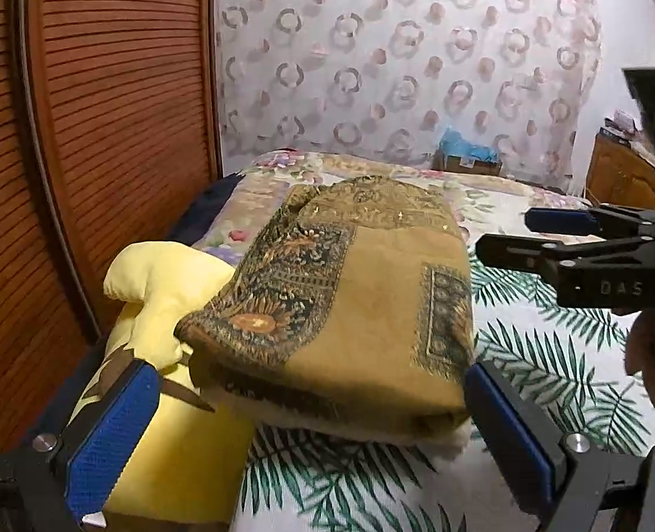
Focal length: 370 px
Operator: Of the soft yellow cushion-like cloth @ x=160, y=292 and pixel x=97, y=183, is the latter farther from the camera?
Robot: Yes.
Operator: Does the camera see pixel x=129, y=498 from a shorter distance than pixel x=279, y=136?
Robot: Yes.
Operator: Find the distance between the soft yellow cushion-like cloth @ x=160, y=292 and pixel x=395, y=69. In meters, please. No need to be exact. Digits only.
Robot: 1.8
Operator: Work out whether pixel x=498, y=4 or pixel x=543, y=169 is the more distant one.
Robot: pixel x=543, y=169
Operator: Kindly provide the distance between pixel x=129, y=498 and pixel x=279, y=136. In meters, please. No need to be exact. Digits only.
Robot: 2.0
